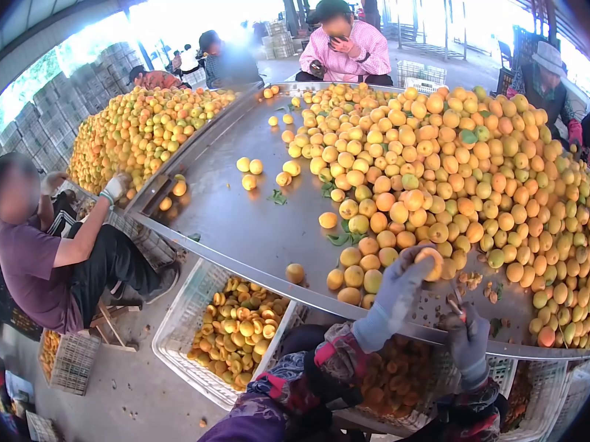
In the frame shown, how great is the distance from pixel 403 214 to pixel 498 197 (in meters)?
0.297

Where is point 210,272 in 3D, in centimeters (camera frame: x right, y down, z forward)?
(-30.2, 18.5, 75.7)

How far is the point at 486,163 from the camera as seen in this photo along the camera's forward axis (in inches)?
17.21

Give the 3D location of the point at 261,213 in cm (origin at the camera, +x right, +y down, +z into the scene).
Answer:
(-9.3, -2.2, 62.0)

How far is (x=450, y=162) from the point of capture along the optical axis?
464 millimetres

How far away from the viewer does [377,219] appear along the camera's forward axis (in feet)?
1.586

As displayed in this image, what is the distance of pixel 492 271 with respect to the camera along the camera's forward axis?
0.372m

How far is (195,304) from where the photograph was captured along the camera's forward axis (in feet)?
2.307

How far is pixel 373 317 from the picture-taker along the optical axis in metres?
0.268

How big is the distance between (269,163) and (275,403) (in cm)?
68.8

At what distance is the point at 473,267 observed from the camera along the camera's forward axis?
15.82 inches

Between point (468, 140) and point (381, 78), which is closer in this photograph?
point (468, 140)

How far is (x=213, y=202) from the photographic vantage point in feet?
2.245

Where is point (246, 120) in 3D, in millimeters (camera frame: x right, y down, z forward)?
(-233, -492, 1016)

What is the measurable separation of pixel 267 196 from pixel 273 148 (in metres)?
0.256

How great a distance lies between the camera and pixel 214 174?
2.513ft

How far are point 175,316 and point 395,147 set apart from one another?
32.55 inches

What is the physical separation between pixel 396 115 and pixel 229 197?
21.76 inches

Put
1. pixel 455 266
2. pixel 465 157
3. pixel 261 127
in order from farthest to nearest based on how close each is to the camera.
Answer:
pixel 261 127 → pixel 465 157 → pixel 455 266

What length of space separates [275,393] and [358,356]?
124 mm

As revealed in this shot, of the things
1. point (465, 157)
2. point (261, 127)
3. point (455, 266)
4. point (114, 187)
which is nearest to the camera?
point (455, 266)

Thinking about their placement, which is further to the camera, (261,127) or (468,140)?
(261,127)

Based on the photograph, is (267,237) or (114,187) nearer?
(267,237)
